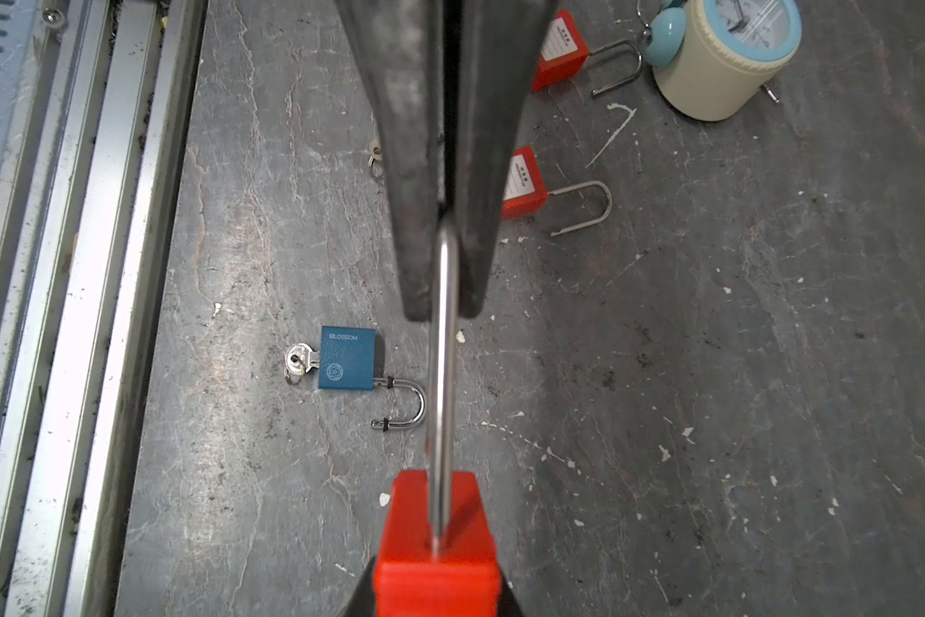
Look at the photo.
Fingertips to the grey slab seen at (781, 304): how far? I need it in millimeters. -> 367 millimeters
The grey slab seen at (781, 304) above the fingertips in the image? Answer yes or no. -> yes
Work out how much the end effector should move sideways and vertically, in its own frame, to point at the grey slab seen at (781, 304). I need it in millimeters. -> right: 283 millimeters, down: 26 millimeters
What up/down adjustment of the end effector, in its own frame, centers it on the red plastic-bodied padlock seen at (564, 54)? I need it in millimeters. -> up: 138 millimeters
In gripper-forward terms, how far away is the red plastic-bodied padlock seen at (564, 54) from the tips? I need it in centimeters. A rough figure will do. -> 29 centimeters
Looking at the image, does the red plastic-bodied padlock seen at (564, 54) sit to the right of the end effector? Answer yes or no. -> yes
